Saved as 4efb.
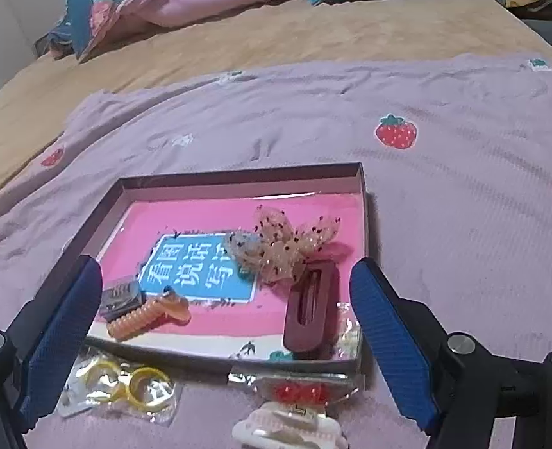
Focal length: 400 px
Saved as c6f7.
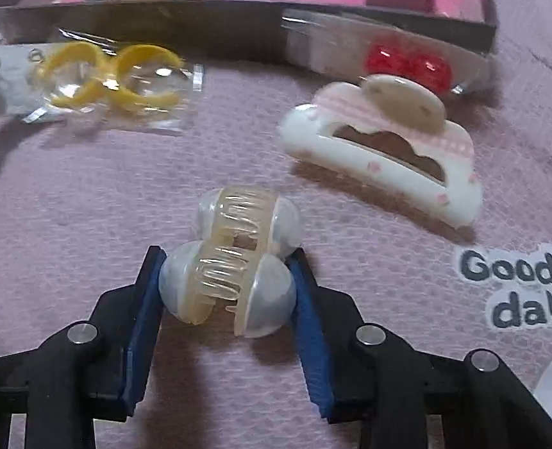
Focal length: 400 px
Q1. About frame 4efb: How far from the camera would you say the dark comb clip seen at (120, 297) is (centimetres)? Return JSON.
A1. {"answer_cm": 35.0}

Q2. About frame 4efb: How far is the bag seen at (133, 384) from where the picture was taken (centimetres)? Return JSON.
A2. {"answer_cm": 28.1}

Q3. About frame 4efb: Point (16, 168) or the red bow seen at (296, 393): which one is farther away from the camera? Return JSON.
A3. {"answer": "point (16, 168)"}

